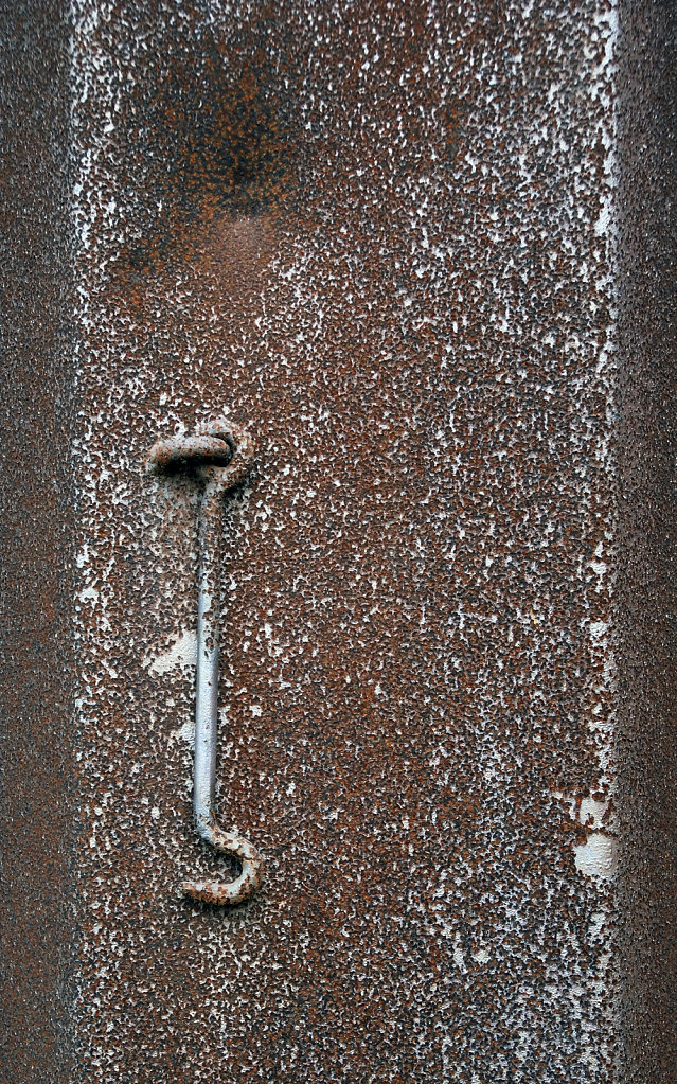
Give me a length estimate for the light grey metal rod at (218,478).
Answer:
Approximately 148 mm
